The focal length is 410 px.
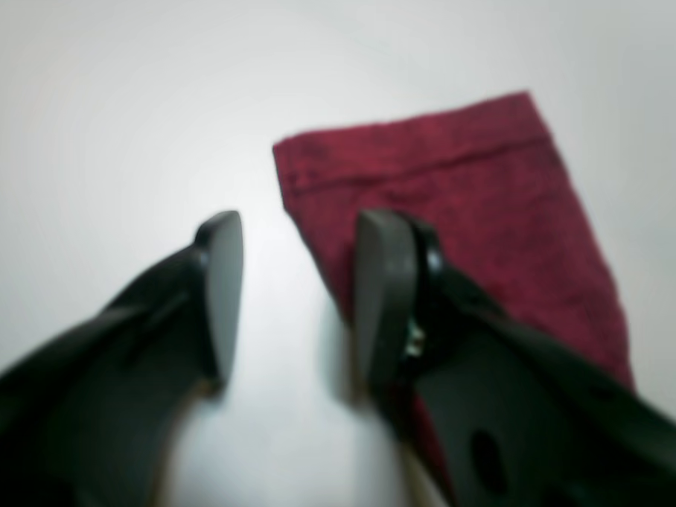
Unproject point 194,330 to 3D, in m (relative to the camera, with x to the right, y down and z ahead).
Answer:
(-0.032, 0.017, 0.088)

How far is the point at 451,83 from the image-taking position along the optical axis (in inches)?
6.47

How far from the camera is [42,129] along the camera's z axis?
12.9 centimetres

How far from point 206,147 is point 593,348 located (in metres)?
0.142

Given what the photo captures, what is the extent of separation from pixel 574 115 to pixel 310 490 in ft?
0.556

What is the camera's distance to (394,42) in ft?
0.545

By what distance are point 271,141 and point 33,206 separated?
0.080 m

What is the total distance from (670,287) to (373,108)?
126mm

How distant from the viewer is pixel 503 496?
71 mm

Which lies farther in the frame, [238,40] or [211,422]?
[238,40]

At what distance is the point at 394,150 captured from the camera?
0.146m

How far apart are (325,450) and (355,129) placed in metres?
0.105

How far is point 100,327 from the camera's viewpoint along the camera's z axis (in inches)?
2.57

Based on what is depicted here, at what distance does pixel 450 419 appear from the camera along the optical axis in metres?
0.086

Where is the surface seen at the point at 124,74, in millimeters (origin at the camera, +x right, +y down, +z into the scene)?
(-77, -64, 141)

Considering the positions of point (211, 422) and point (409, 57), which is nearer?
point (211, 422)

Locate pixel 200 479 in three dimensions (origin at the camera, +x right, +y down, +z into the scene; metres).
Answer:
(-0.037, 0.062, 0.106)

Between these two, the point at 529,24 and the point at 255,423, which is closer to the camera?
the point at 255,423

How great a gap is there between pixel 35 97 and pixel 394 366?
0.147m

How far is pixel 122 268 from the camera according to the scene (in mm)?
119

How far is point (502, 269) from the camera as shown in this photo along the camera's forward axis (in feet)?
0.459
